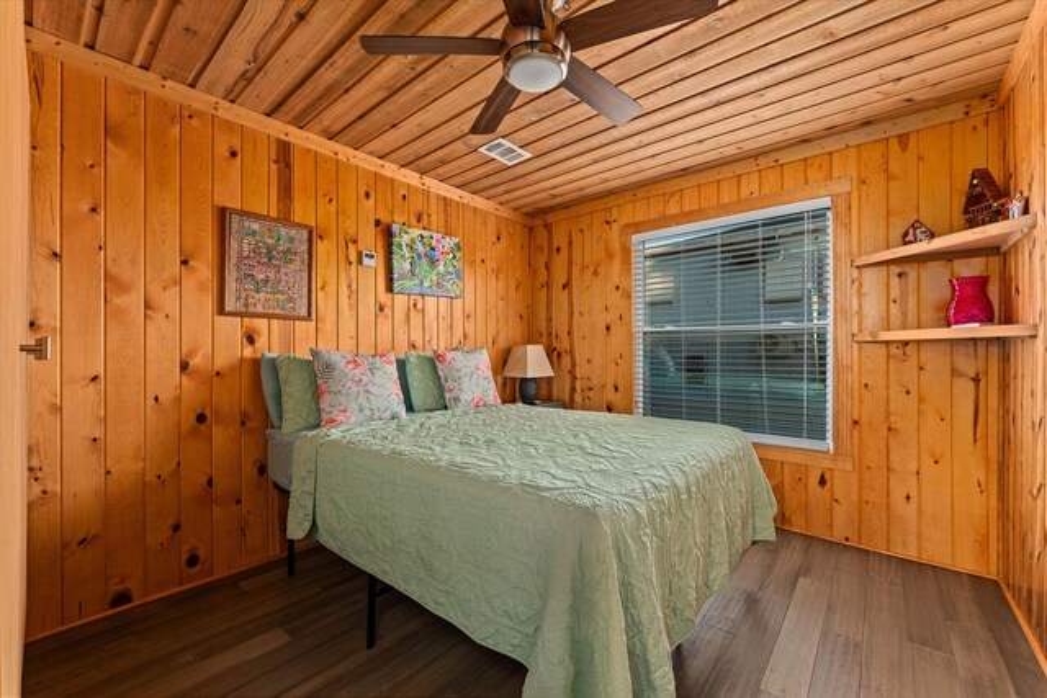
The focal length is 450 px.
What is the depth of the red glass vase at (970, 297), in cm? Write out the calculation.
Edges: (970, 275), (970, 325)
Actual size ≈ 24.1 cm
Size in pixels = 325 - 275 = 50 px
Distance = focal length * actual size / size in pixels = 450 * 24.1 / 50 = 216.9 cm
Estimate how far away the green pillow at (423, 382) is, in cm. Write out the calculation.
Edges: (419, 352), (427, 412)
Actual size ≈ 39.5 cm
Size in pixels = sqrt((427 - 419)^2 + (412 - 352)^2) = 61 px
Distance = focal length * actual size / size in pixels = 450 * 39.5 / 61 = 291.4 cm
